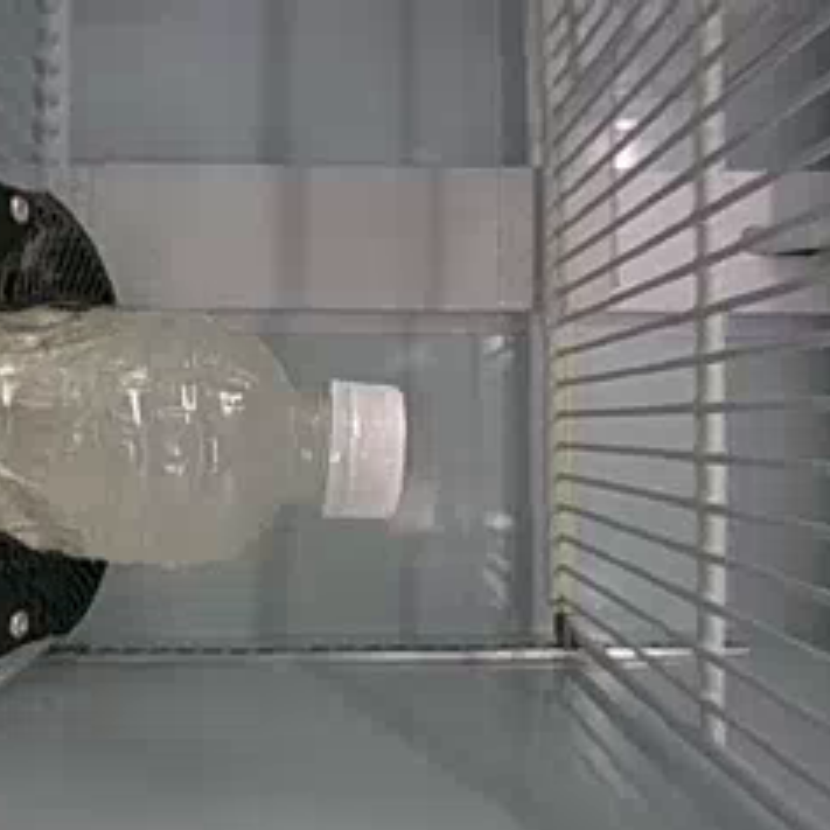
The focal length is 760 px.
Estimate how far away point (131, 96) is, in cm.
43.9
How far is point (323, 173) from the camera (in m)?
0.434
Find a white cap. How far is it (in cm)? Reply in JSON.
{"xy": [365, 443], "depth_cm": 16.4}
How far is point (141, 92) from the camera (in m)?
0.439
